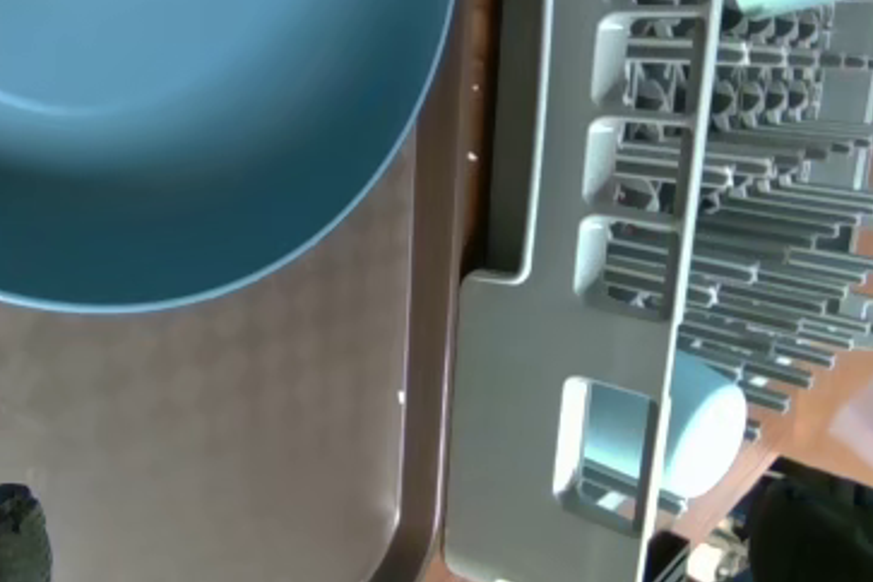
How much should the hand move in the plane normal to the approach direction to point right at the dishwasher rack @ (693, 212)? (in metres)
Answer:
0.113 m right and 0.045 m down
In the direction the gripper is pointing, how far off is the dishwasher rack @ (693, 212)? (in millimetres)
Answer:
198 mm
